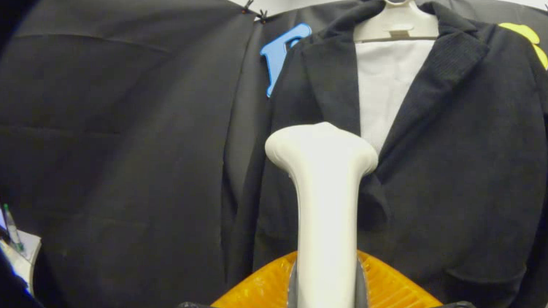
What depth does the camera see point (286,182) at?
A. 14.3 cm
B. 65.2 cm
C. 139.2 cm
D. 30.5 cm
D

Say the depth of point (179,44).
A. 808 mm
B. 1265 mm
A

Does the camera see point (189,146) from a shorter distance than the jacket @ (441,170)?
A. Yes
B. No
B

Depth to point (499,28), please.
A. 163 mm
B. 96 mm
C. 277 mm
A

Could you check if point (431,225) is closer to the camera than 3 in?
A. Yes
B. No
B

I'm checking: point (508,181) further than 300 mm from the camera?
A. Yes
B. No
B

